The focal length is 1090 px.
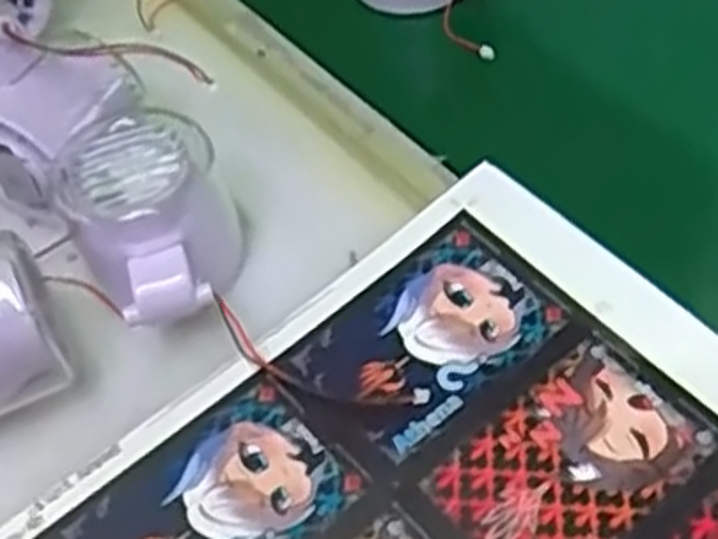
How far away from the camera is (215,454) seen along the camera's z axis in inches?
14.24

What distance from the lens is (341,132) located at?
1.522 ft

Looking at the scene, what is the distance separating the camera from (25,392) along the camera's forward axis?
0.38 metres

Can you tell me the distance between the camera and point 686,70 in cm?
60.1

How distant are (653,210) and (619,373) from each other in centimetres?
34.1

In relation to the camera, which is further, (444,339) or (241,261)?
(241,261)

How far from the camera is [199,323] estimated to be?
39.6 centimetres

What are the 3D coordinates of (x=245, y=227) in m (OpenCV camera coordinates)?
(-0.044, -0.016, 0.427)

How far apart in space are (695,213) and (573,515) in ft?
1.29

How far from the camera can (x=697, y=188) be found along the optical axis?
0.67 meters

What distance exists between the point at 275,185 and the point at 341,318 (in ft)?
0.26

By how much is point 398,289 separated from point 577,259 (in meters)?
0.07

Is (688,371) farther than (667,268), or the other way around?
(667,268)

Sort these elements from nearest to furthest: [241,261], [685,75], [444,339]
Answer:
[444,339] → [241,261] → [685,75]

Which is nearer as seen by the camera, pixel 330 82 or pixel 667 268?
pixel 330 82

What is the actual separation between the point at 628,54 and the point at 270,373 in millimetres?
318

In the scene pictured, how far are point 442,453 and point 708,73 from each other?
1.148 ft

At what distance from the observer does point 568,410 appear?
1.161ft

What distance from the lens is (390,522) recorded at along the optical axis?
13.34 inches

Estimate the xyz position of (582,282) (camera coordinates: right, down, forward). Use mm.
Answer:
(79, 5, 380)

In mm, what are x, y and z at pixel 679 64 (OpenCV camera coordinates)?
(180, -115, 599)

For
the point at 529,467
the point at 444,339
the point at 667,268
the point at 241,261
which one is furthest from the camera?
the point at 667,268

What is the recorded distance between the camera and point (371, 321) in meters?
0.39
